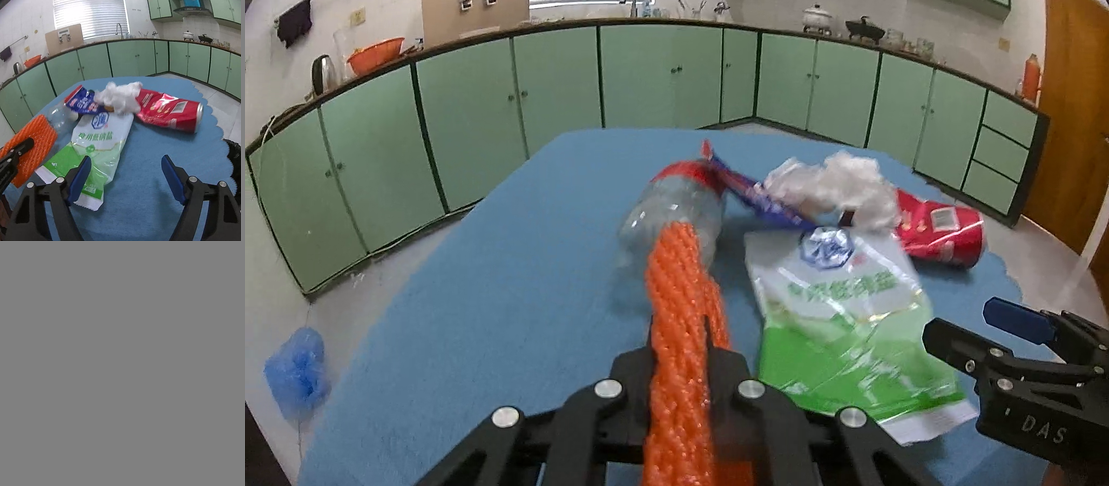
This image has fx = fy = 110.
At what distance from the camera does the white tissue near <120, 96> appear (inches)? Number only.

7.3

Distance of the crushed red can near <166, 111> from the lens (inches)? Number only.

7.7

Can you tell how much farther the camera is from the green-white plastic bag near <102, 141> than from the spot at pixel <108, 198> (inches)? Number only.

2.2

